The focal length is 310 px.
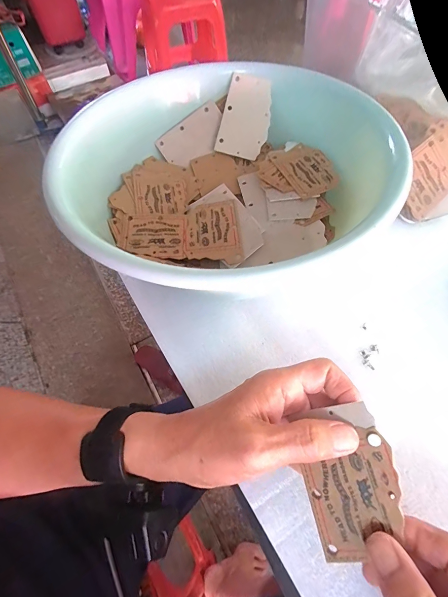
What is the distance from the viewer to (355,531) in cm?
18.3

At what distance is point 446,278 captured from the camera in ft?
1.02

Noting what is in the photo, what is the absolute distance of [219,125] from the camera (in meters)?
0.37

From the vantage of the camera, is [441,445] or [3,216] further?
[3,216]

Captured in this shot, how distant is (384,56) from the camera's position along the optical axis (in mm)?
409

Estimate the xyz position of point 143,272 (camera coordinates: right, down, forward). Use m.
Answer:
(-0.051, -0.016, 0.197)

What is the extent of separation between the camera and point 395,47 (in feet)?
1.33

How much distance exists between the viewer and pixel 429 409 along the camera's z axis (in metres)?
0.25

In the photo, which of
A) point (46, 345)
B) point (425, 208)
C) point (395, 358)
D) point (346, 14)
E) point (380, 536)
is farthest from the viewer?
point (46, 345)

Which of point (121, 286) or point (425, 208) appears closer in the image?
point (425, 208)

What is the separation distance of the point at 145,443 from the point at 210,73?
1.246ft

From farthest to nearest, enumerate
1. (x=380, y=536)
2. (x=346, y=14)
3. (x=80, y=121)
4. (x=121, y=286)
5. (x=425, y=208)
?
(x=121, y=286)
(x=346, y=14)
(x=425, y=208)
(x=80, y=121)
(x=380, y=536)

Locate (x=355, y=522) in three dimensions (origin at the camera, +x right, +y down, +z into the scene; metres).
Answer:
(0.077, 0.132, 0.183)

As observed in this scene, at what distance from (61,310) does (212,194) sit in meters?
1.00

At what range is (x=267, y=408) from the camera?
0.631 feet

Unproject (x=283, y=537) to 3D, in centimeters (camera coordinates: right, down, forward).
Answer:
(4.0, 16.2, 21.1)

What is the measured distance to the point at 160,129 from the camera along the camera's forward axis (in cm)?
36.5

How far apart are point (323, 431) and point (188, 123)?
359 millimetres

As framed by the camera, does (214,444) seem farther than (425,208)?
No

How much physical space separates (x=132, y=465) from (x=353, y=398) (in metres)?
0.15

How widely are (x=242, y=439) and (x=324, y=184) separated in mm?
260

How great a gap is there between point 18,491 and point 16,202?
4.973 ft

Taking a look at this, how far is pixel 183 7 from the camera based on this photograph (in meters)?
1.41
